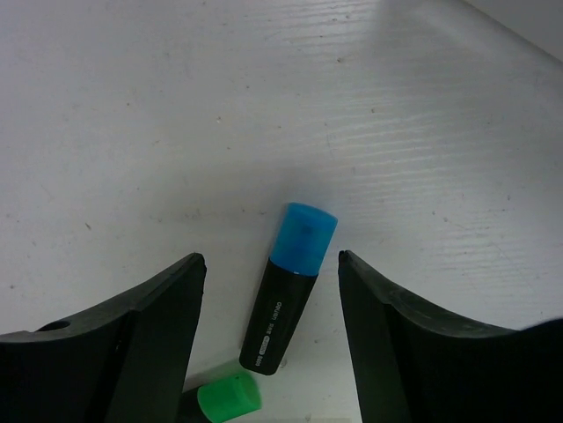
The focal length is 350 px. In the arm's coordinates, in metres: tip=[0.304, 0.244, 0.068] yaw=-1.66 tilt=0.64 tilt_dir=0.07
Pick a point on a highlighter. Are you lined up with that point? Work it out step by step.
Highlighter: at (308, 228)
Spot straight below the gripper: (278, 241)
Error right in the image ≈ 0.014 m
Error up in the image ≈ 0.007 m
Image right, in the arm's axes = (cos(yaw), sin(yaw)) = (cos(-1.66), sin(-1.66)) = (-0.089, -0.996)
Image up, in the arm's axes = (-sin(yaw), cos(yaw)) = (0.996, -0.089)
Move = error right × image right + error up × image up = 0.014 × (-0.089, -0.996) + 0.007 × (0.996, -0.089) = (0.006, -0.015) m
Target = tip + move = (0.304, 0.244) + (0.006, -0.015) = (0.310, 0.229) m
Distance to move = √(0.006² + (-0.015)²) = 0.016 m
Lined up (within 0.02 m)? 0.016 < 0.02, so yes
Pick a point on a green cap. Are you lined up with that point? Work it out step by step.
Green cap: at (231, 397)
Spot straight below the gripper: (278, 241)
Error right in the image ≈ -0.030 m
Error up in the image ≈ -0.098 m
Image right, in the arm's axes = (cos(yaw), sin(yaw)) = (cos(-1.66), sin(-1.66)) = (-0.089, -0.996)
Image up, in the arm's axes = (-sin(yaw), cos(yaw)) = (0.996, -0.089)
Move = error right × image right + error up × image up = -0.030 × (-0.089, -0.996) + (-0.098) × (0.996, -0.089) = (-0.095, 0.039) m
Target = tip + move = (0.304, 0.244) + (-0.095, 0.039) = (0.209, 0.283) m
Distance to move = √((-0.095)² + 0.039²) = 0.103 m
Lined up (within 0.02 m)? 0.103 ≥ 0.02, so no
